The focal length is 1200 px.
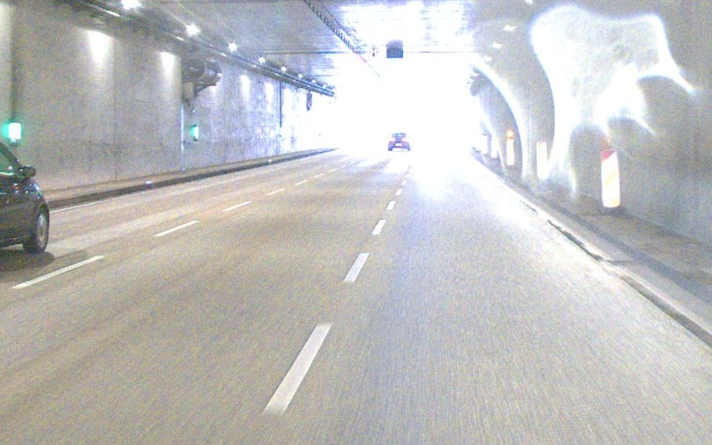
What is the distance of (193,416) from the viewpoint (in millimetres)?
6969

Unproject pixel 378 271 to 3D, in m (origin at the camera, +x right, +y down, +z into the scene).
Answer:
(0.28, 0.54, 14.30)

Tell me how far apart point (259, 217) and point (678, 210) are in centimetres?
844

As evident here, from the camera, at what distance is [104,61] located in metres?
33.3

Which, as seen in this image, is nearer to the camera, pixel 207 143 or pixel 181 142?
pixel 181 142

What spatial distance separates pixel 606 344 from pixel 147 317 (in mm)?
3955

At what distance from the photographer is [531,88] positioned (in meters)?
42.6

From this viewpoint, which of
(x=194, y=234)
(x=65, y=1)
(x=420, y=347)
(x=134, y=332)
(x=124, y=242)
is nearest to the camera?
(x=420, y=347)

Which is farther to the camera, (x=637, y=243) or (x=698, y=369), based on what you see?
(x=637, y=243)

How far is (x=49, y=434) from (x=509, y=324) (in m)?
4.59

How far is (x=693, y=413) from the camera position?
6.81 meters

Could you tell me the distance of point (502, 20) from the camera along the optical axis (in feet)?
131

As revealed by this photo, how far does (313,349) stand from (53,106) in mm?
21380

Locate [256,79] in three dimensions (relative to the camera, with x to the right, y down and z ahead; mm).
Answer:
(-5027, -6895, 61320)

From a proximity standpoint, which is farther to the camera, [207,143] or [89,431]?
[207,143]

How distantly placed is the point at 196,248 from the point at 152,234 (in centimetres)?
257

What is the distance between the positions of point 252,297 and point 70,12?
65.9 ft

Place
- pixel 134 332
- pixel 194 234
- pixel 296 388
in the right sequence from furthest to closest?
pixel 194 234, pixel 134 332, pixel 296 388

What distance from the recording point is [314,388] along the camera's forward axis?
25.1 feet

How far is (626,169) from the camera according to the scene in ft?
71.5

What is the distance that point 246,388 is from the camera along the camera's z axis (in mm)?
7626

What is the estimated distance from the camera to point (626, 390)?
24.3ft

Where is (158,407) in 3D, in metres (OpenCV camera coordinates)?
(-1.13, 1.01, 7.15)
